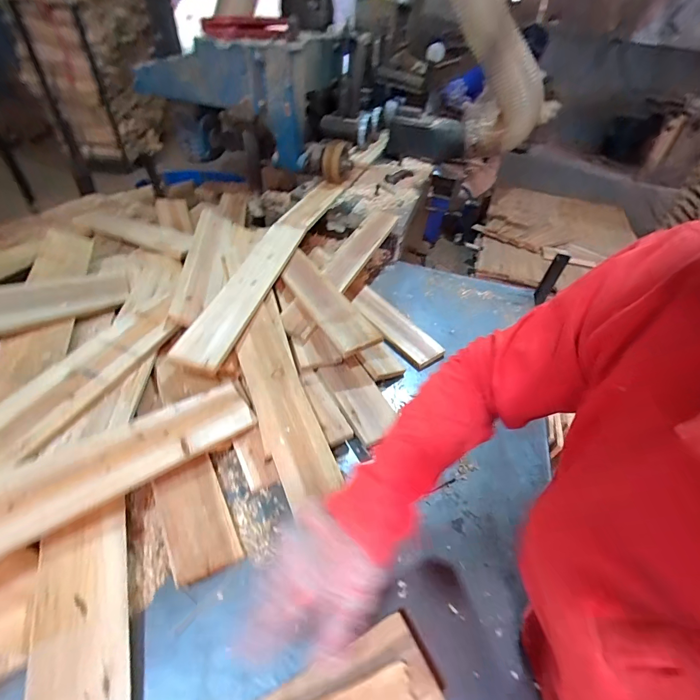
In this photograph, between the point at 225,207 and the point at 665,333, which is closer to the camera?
the point at 665,333

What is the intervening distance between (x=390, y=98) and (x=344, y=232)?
895 millimetres

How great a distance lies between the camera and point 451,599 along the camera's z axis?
443 mm

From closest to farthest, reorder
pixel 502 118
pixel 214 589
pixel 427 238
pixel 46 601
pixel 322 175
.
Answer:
pixel 46 601, pixel 214 589, pixel 322 175, pixel 502 118, pixel 427 238

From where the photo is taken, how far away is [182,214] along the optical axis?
3.571 feet

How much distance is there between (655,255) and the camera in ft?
0.664

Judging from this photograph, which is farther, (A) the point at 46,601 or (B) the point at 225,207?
(B) the point at 225,207

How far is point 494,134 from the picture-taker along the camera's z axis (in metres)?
1.250

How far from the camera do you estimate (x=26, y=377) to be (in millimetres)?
505

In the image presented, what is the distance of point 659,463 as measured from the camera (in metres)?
0.180

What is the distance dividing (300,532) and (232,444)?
278 mm

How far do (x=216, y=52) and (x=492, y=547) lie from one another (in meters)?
1.167

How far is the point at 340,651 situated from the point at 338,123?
1557 millimetres

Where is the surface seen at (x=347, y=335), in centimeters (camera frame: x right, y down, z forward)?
(-0.4, -2.6, 63.0)

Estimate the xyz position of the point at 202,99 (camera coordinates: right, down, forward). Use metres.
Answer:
(-0.414, -0.703, 1.005)

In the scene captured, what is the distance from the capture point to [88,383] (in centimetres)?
50.1

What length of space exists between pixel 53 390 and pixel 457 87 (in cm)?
254.9

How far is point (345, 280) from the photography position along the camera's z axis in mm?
779

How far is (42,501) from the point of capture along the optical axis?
37.4cm

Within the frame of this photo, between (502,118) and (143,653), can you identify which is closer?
(143,653)

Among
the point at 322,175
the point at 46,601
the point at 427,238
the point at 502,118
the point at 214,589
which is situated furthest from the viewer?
the point at 427,238

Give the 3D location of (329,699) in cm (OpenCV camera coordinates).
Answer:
(-1.8, 30.9, 31.7)

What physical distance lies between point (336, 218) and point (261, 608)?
899 millimetres
